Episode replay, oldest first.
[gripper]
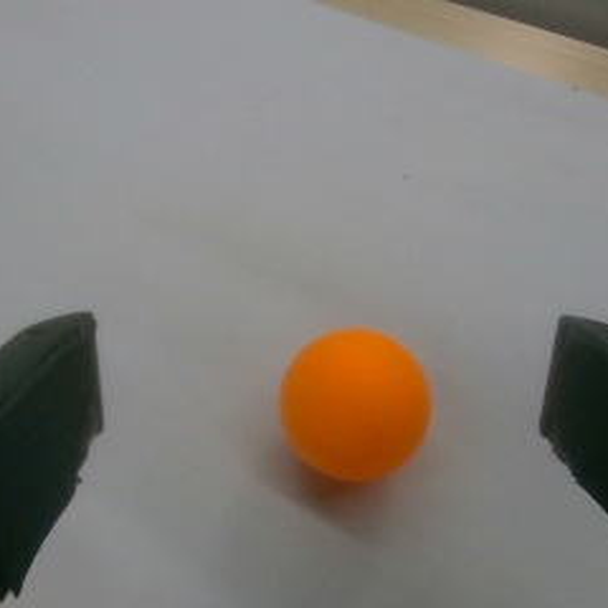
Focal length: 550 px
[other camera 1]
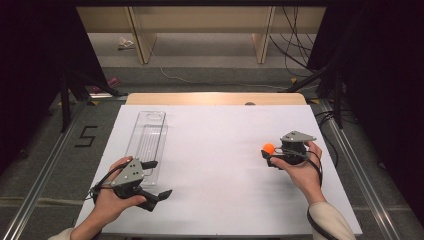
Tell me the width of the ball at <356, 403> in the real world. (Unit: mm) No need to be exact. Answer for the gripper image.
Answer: about 40 millimetres
